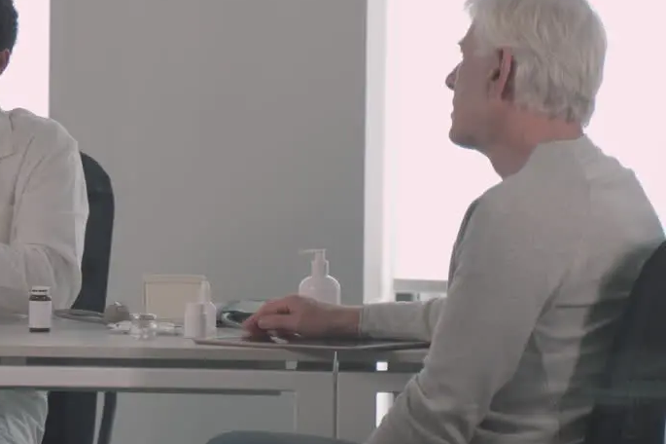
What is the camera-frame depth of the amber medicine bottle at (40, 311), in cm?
623.7
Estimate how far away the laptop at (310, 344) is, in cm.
599.9
